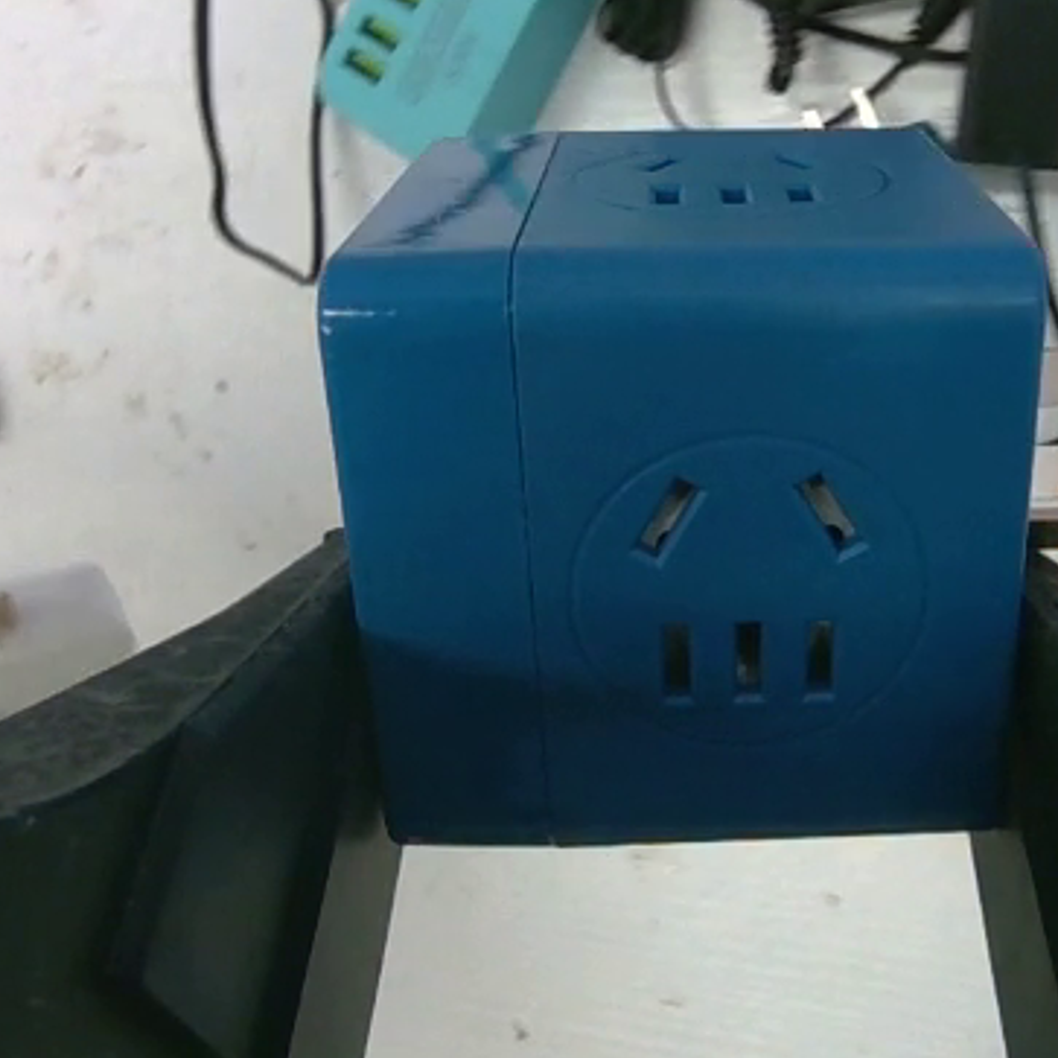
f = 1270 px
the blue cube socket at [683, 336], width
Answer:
5.7 cm
